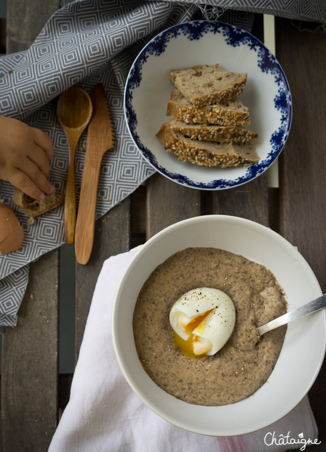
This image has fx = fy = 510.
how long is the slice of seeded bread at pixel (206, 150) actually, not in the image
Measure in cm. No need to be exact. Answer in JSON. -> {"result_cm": 10}
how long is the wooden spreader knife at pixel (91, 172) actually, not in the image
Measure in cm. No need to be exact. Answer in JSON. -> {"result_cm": 18}
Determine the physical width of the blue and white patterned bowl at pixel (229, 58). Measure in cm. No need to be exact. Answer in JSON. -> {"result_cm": 16}
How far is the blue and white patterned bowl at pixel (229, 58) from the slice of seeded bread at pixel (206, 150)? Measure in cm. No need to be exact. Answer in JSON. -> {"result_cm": 10}
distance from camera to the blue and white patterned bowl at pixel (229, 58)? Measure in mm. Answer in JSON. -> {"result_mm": 500}
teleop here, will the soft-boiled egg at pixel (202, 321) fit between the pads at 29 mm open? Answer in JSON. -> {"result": false}
